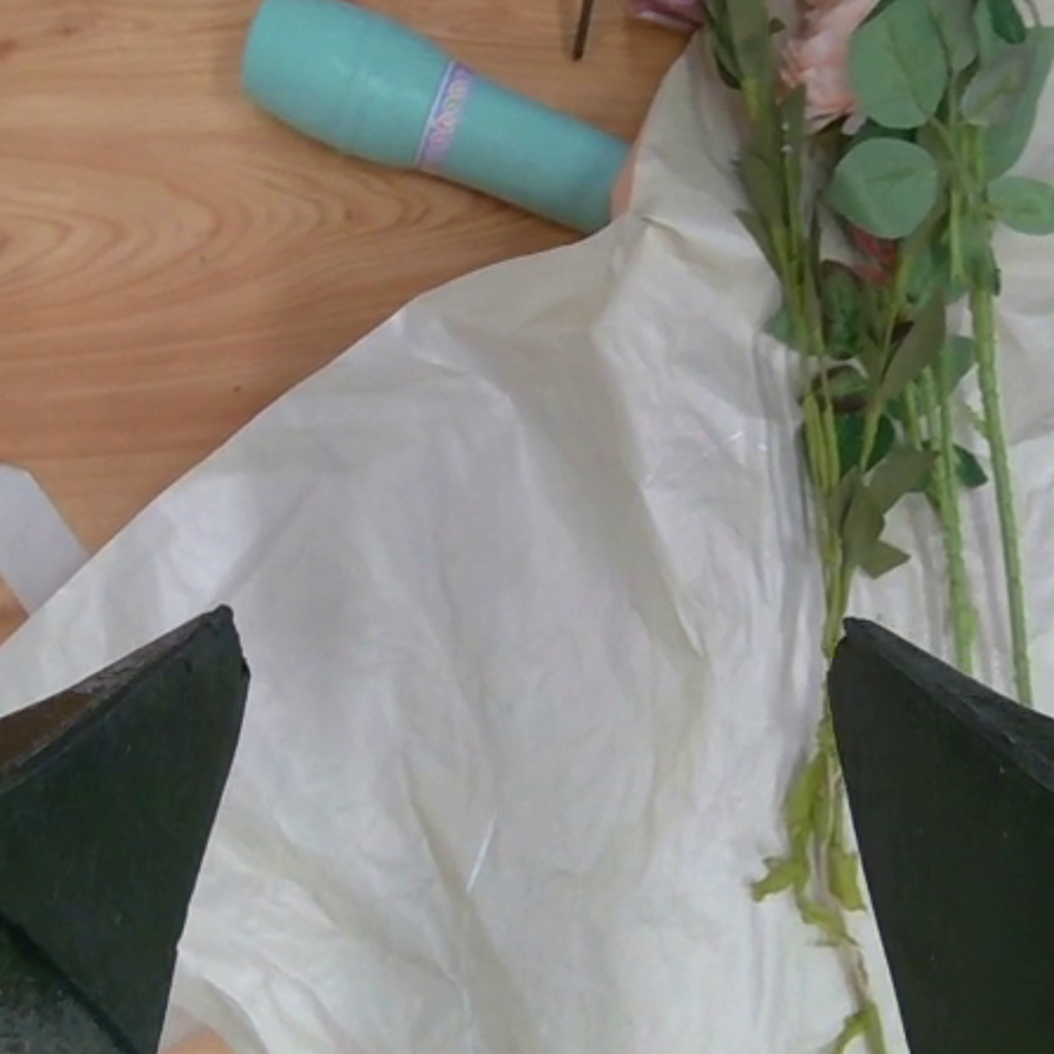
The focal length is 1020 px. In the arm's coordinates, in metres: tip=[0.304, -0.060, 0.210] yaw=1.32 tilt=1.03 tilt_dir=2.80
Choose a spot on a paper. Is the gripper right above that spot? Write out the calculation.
Paper: pixel (489, 529)
Going straight down, the gripper lands at: (454, 643)
Gap right in the image ≈ 0.009 m
Gap up in the image ≈ 0.033 m
Image right, in the arm's axes = (cos(yaw), sin(yaw)) = (cos(1.32), sin(1.32)) = (0.248, 0.969)
Image up, in the arm's axes = (-sin(yaw), cos(yaw)) = (-0.969, 0.248)
Move = gap right × image right + gap up × image up = 0.009 × (0.248, 0.969) + 0.033 × (-0.969, 0.248) = (-0.030, 0.017) m
Target = tip + move = (0.304, -0.060) + (-0.030, 0.017) = (0.274, -0.043) m
Length of the move = √((-0.030)² + 0.017²) = 0.034 m
Lined up (within 0.02 m)? 0.034 ≥ 0.02, so no
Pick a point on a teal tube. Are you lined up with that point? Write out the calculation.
Teal tube: pixel (350, 76)
Going straight down, the gripper lands at: (454, 643)
Gap right in the image ≈ -0.038 m
Gap up in the image ≈ 0.175 m
Image right, in the arm's axes = (cos(yaw), sin(yaw)) = (cos(1.32), sin(1.32)) = (0.248, 0.969)
Image up, in the arm's axes = (-sin(yaw), cos(yaw)) = (-0.969, 0.248)
Move = gap right × image right + gap up × image up = -0.038 × (0.248, 0.969) + 0.175 × (-0.969, 0.248) = (-0.179, 0.007) m
Target = tip + move = (0.304, -0.060) + (-0.179, 0.007) = (0.125, -0.053) m
Length of the move = √((-0.179)² + 0.007²) = 0.179 m
Lined up (within 0.02 m)? 0.179 ≥ 0.02, so no
